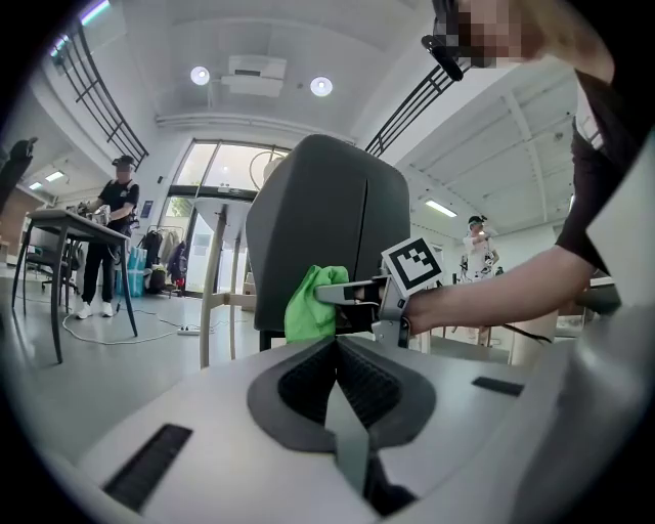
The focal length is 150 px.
(1) How distant is the cloth at (313, 304) from the spot at pixel (305, 178)? Use a full sentence.
Solution: The real-world distance between the spot at pixel (305, 178) and the cloth at (313, 304) is approximately 0.22 meters.
(2) Please determine whether the spot at pixel (211, 183) is closer to the camera than the spot at pixel (323, 290).
Solution: No
(3) Determine the distance from the spot at pixel (323, 290) to the spot at pixel (264, 208). Use a full sentence.
Solution: The spot at pixel (264, 208) lies at a distance from the spot at pixel (323, 290) of about 0.19 meters.
(4) Camera distance of the cloth at (313, 304)? Use a full sentence.
Solution: Judging by eye, the cloth at (313, 304) is 0.25 meters from the camera.
(5) Is the spot at pixel (305, 178) less than 0.13 meters away from where the picture was taken?
Solution: No
(6) Depth estimate for the spot at pixel (264, 208), please. Tell me briefly.
Solution: The spot at pixel (264, 208) sits 0.27 meters from the camera.
